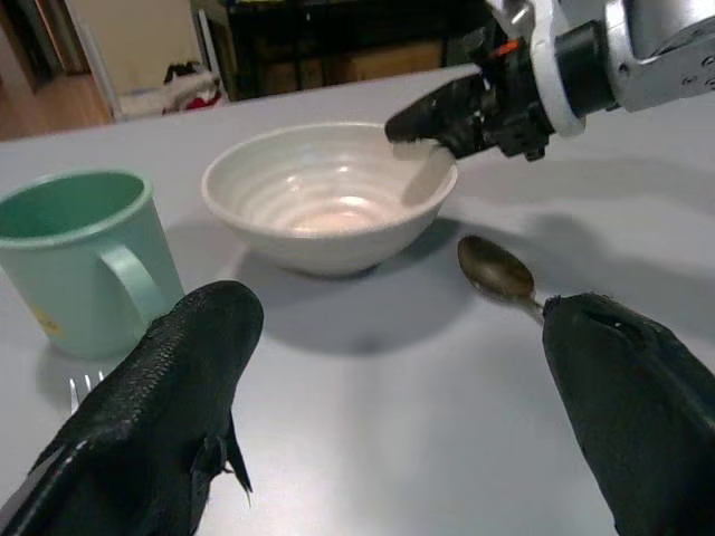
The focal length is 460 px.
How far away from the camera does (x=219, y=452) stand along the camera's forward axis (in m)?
0.074

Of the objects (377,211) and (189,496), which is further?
(377,211)

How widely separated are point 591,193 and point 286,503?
32.8 centimetres

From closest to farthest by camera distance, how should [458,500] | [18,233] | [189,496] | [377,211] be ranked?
[189,496] < [458,500] < [18,233] < [377,211]

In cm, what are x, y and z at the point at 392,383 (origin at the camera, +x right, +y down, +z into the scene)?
(1.7, 5.7, 22.7)

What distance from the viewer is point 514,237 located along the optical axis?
32.3 centimetres

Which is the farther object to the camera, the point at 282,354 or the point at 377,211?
the point at 377,211

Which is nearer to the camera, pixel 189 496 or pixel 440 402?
pixel 189 496

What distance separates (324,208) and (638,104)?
202 mm

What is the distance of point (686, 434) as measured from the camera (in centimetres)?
6.1

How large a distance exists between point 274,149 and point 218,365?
276 mm

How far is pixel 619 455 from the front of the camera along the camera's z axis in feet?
0.244

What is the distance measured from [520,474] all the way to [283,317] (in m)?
0.147

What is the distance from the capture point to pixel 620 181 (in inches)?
15.14

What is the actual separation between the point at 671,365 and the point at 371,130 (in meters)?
0.292

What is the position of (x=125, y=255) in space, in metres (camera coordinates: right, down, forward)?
(-0.106, -0.007, 0.205)

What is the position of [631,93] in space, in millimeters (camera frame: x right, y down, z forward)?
(126, -82, 208)

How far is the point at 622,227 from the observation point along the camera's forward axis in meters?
0.330

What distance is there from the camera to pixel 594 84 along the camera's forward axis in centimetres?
21.9

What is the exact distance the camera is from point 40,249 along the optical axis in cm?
19.5

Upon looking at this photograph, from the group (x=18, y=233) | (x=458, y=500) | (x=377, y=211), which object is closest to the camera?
(x=458, y=500)

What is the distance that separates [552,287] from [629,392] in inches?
8.72

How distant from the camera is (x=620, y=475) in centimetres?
7.4
